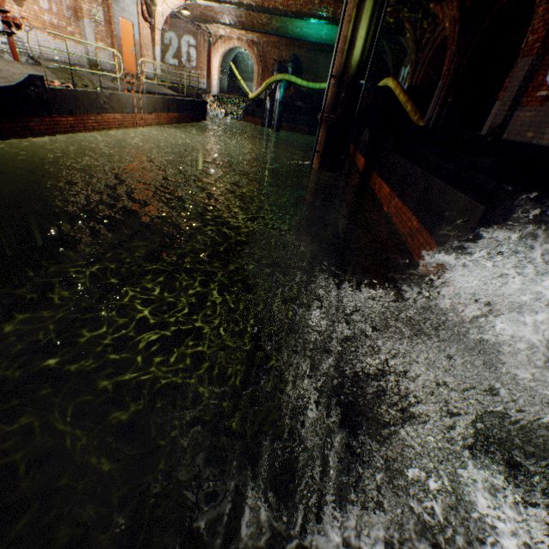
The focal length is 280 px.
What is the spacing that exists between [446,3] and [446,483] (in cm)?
1340

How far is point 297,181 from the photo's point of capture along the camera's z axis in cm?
2378

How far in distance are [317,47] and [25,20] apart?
62.2 feet

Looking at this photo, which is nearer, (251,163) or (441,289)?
(441,289)

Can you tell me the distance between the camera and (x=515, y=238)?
2.46 metres

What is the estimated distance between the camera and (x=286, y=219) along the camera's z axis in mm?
16563

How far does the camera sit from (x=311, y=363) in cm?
696

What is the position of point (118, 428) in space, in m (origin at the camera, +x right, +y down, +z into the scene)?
(-3.08, 3.03, 5.44)

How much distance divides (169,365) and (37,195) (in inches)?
256

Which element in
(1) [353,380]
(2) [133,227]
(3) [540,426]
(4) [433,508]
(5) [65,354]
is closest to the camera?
(3) [540,426]

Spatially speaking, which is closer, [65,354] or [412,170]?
[412,170]

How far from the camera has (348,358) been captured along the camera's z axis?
21.7 ft

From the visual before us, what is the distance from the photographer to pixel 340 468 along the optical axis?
15.7 feet

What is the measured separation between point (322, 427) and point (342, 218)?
1019 centimetres

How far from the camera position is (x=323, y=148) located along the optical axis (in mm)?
9485

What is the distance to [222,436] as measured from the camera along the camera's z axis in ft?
18.2

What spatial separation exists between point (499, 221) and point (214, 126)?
25.2 metres

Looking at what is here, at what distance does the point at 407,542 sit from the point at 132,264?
34.3ft

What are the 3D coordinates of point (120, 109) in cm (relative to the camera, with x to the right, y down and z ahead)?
(-597, -641, 1071)

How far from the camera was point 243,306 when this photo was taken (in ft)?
30.5

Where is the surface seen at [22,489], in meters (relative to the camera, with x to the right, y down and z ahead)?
(-4.16, 3.55, 4.55)

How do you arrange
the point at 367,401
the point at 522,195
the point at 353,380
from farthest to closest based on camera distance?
the point at 353,380
the point at 367,401
the point at 522,195

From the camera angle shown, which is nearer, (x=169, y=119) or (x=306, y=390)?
(x=306, y=390)
